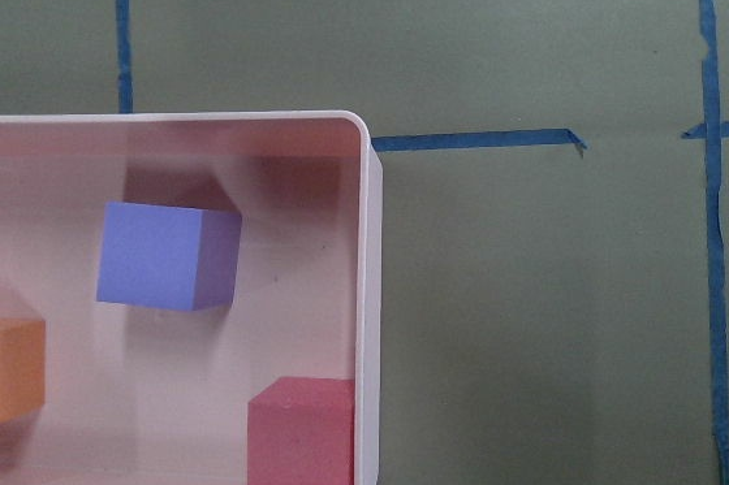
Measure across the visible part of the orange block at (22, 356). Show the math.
Real size ≈ 6.5 cm
Edge pixels: (22, 319), (22, 414)
Apparent size = 414 - 319 = 95 px
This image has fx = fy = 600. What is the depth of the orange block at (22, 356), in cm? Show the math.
Distance = focal length × real size / apparent size = 600 × 6.5 / 95 = 41.1 cm
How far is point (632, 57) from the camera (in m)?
0.394
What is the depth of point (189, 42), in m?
0.425
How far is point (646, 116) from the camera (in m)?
0.392
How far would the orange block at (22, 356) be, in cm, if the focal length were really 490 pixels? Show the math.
Distance = focal length × real size / apparent size = 490 × 6.5 / 95 = 33.5 cm
